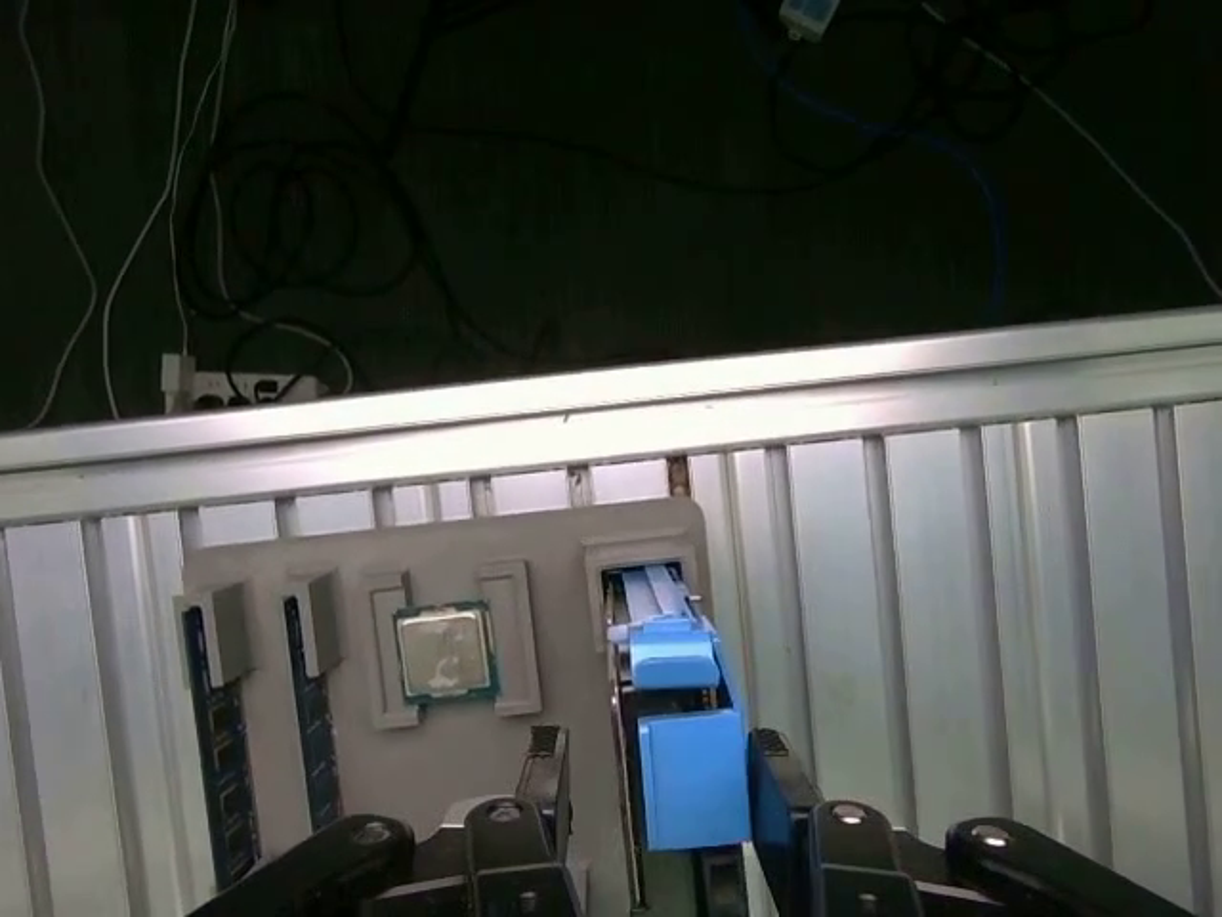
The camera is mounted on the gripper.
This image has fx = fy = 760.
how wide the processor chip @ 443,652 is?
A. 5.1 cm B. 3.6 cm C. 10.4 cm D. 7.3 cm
B
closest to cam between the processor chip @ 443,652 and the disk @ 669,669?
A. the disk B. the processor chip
A
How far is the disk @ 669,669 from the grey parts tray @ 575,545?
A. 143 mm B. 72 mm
A
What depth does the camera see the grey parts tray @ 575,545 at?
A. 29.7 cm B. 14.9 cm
A
